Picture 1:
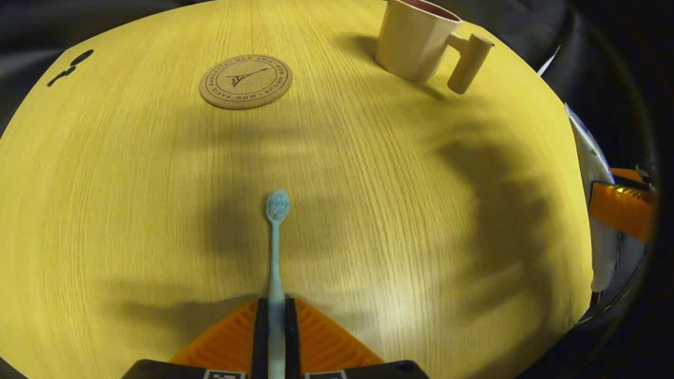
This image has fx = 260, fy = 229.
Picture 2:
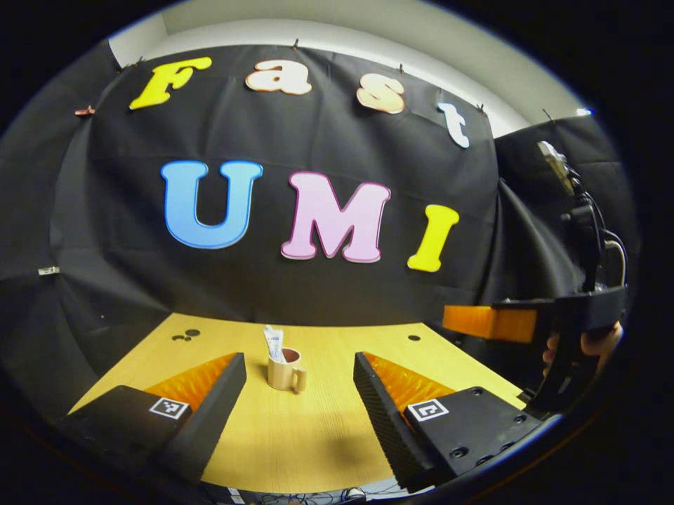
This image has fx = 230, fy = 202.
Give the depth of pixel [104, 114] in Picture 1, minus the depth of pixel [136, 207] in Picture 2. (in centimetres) -33.7 cm.
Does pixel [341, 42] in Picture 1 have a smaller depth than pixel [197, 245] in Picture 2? Yep.
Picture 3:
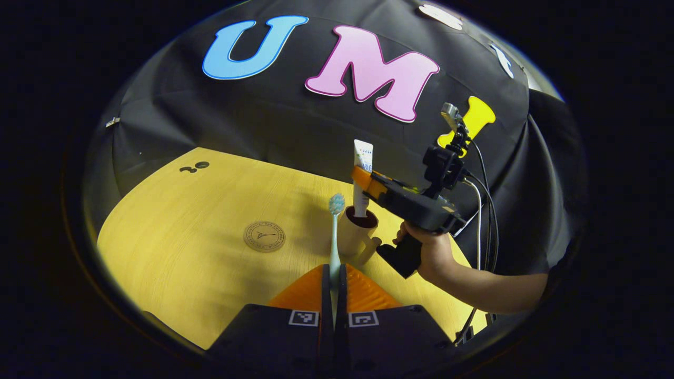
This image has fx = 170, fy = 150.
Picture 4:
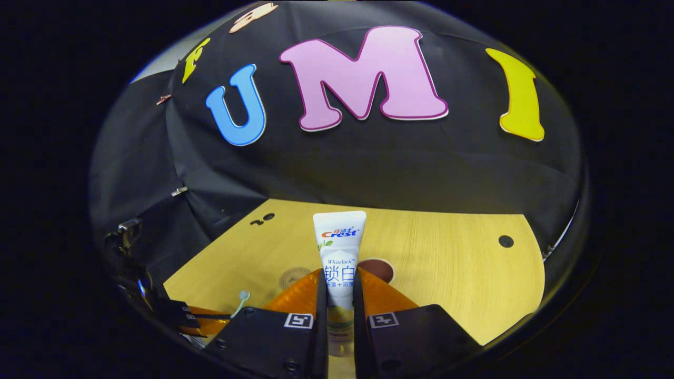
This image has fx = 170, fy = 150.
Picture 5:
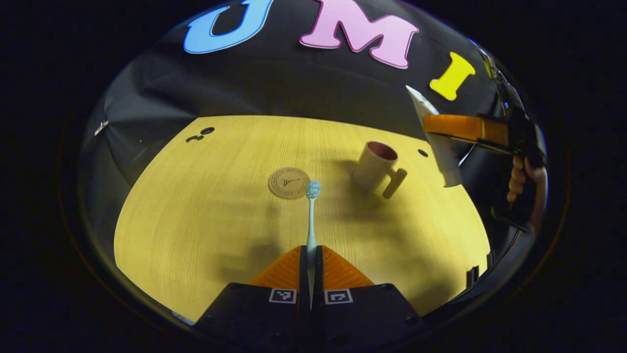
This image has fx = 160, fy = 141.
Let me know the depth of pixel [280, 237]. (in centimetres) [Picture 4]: 53.3 cm.
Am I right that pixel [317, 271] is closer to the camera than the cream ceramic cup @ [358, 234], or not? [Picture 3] Yep.
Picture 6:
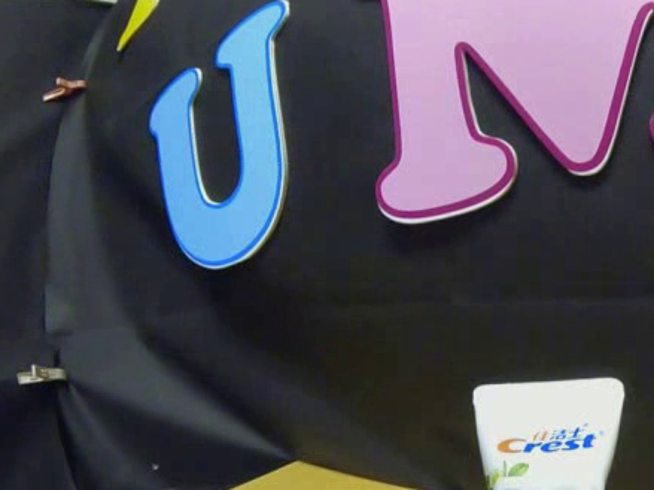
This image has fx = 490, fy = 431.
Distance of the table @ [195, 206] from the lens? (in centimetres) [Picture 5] 24.4 cm.
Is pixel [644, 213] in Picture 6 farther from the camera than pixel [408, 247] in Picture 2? Nope.
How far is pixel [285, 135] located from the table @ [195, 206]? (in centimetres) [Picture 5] 33.6 cm.
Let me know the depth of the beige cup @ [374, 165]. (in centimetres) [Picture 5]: 29.1 cm.
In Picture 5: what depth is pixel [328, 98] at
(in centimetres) 47.3 cm.
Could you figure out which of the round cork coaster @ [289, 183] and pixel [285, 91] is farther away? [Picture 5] Pixel [285, 91].
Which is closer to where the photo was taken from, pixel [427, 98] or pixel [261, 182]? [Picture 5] Pixel [261, 182].
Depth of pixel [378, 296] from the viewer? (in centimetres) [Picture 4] 8.9 cm.
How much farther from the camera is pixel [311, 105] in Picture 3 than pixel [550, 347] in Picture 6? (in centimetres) 12.6 cm.
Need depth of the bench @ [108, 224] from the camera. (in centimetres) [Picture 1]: 13.0 cm.
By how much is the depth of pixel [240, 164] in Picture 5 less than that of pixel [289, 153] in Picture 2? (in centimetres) 30.7 cm.
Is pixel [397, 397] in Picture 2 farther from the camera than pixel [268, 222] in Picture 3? Nope.
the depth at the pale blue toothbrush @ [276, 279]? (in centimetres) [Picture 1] 13.8 cm.
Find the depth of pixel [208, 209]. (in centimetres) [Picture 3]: 31.6 cm.
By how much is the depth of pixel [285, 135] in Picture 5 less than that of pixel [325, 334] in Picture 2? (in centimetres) 30.4 cm.
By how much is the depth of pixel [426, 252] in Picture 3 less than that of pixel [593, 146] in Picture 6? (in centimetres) 7.2 cm.
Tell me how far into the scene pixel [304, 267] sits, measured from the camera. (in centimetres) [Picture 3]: 29.1 cm.
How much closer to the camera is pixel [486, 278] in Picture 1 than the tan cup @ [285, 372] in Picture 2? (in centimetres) 26.2 cm.
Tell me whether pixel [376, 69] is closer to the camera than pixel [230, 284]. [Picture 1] Nope.
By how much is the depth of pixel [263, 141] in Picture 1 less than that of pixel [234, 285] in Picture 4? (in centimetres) 16.1 cm.
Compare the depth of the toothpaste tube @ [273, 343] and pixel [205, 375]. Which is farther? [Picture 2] The toothpaste tube @ [273, 343].
